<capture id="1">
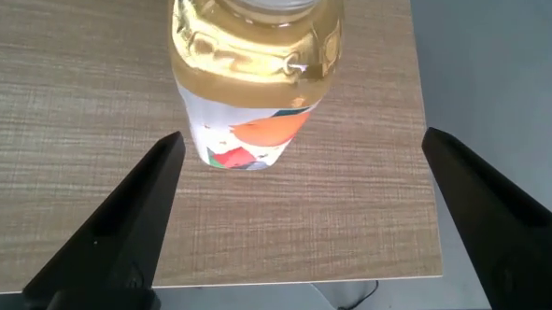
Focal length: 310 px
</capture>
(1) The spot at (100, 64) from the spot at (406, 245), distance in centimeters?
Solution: 28.8 cm
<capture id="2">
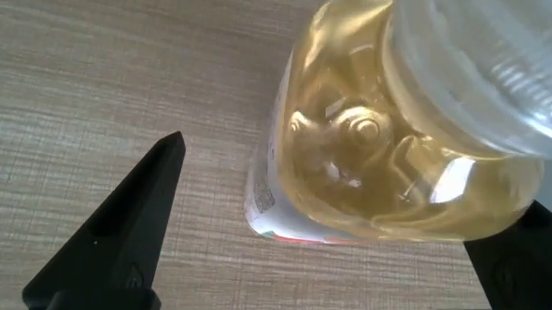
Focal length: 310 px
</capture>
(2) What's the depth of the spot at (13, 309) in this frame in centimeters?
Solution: The spot at (13, 309) sits about 16.8 cm away.
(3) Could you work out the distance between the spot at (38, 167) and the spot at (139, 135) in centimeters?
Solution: ~6.2 cm
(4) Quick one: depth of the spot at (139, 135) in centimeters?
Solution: Approximately 20.5 cm.
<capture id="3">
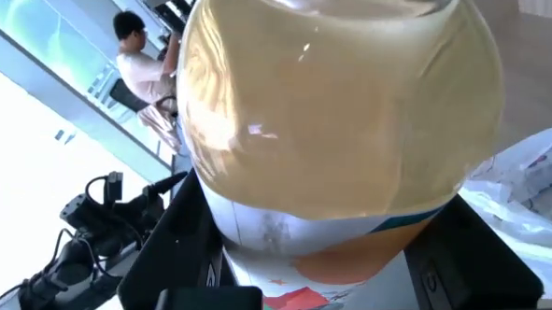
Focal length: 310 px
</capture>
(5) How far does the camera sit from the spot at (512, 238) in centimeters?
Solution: Maybe 39.2 cm.
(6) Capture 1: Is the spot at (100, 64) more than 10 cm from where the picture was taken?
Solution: Yes.
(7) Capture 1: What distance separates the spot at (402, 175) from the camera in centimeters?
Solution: Looks like 26.3 cm.
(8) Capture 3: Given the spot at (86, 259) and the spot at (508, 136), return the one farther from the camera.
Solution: I think the spot at (508, 136).
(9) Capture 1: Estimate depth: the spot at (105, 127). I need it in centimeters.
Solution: That's 23.2 cm.
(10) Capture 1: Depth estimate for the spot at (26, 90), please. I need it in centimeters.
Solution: 22.5 cm.
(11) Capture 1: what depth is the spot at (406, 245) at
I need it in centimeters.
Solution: I'd estimate 25.0 cm.
